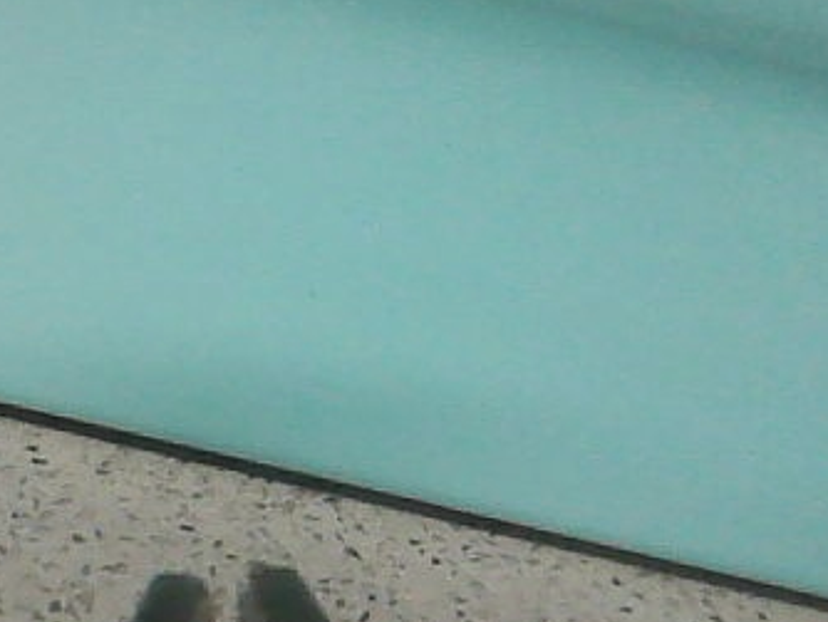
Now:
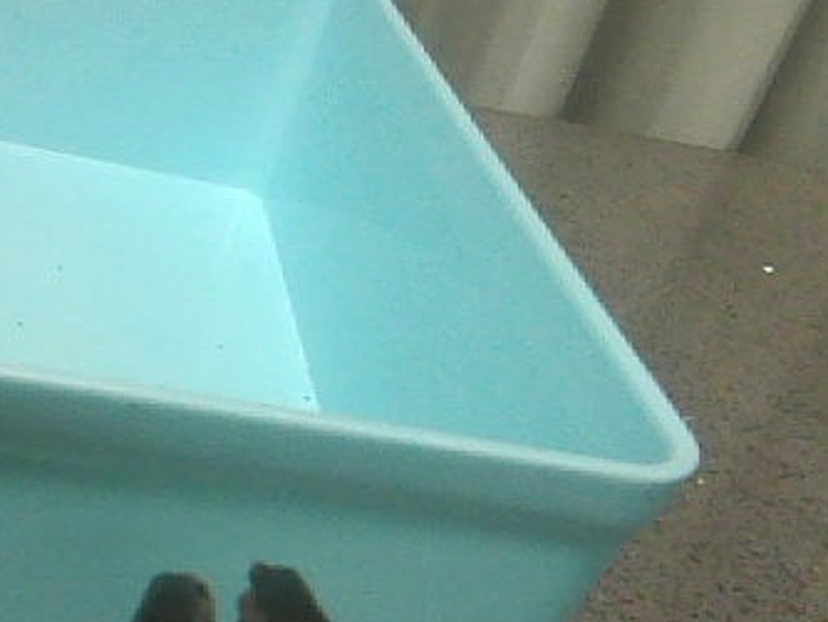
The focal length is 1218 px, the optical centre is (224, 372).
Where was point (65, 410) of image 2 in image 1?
out of view
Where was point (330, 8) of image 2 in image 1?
out of view
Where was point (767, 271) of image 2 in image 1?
out of view
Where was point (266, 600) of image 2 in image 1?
on the gripper
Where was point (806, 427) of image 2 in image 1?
out of view
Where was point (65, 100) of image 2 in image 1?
out of view
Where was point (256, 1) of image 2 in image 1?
out of view
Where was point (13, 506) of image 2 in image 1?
[514, 77]
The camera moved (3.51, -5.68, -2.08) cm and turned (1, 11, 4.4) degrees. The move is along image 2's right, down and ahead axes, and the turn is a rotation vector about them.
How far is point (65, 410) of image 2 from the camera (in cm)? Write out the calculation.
Same point in image 1: out of view, so can't triangulate
Estimated depth ≈ 17.2 cm
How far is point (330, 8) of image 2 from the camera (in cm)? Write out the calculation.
Same point in image 1: out of view, so can't triangulate
Estimated depth ≈ 43.9 cm
